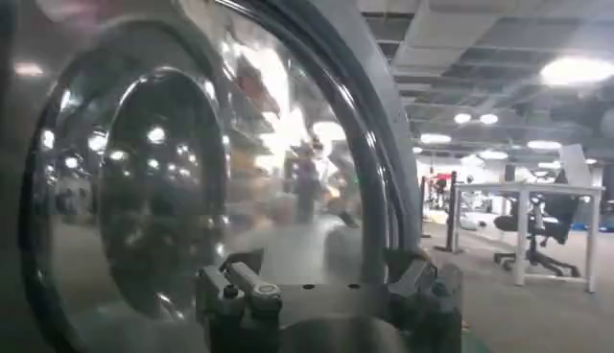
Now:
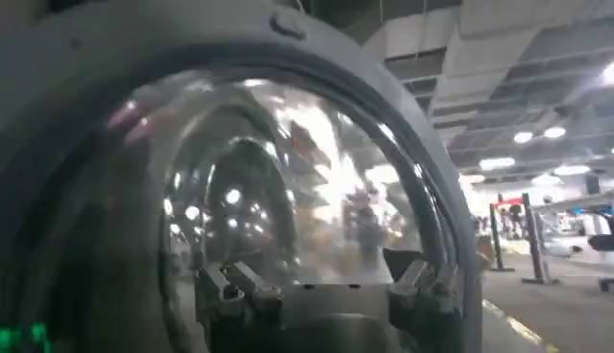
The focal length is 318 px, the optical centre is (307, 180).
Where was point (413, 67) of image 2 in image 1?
[380, 28]
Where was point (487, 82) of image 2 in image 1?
[444, 59]
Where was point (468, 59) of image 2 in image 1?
[432, 31]
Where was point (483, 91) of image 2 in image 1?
[437, 66]
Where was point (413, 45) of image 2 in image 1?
[381, 4]
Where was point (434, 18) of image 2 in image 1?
out of view
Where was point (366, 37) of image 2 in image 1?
out of view
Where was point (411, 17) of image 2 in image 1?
out of view
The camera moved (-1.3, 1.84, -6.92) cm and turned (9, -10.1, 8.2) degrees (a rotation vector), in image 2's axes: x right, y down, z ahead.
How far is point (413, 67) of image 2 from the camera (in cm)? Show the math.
Match in image 1: (380, 28)
Lens distortion: small
Corrected for the turn = (380, 28) rotated by (-9, 10.1, -8.2) degrees = (416, 67)
Shift in x = 416 - 413 = 3 px, too small to triangulate
Depth ≈ 611.6 cm
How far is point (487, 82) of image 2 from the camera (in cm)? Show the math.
Match in image 1: (444, 59)
Lens distortion: small
Corrected for the turn = (444, 59) rotated by (-9, 10.1, -8.2) degrees = (490, 82)
Shift in x = 490 - 487 = 3 px, too small to triangulate
Depth ≈ 568.8 cm
